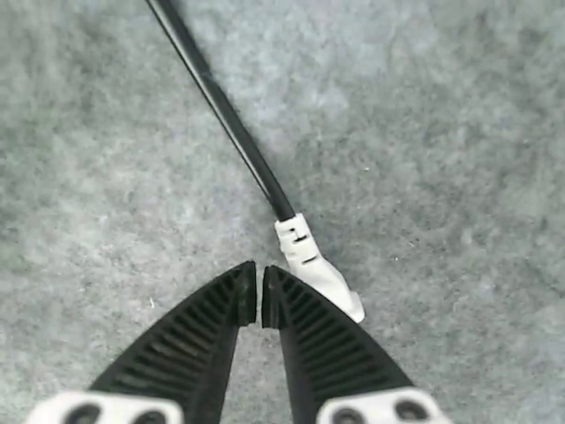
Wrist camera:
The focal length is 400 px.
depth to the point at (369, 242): 0.130 m
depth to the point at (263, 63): 0.111 m
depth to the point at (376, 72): 0.112 m
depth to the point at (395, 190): 0.124 m
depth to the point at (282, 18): 0.107 m
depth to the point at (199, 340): 0.093 m
